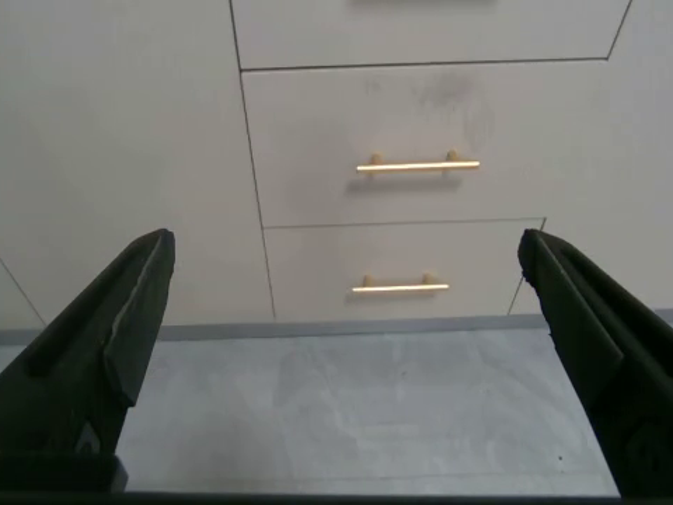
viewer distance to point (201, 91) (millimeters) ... 510
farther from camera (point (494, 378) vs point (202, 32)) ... point (494, 378)
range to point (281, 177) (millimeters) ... 599
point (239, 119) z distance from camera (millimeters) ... 537
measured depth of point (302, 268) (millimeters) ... 723
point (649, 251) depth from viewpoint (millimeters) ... 767
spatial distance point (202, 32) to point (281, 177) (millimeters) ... 197
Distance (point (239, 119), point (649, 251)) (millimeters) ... 686
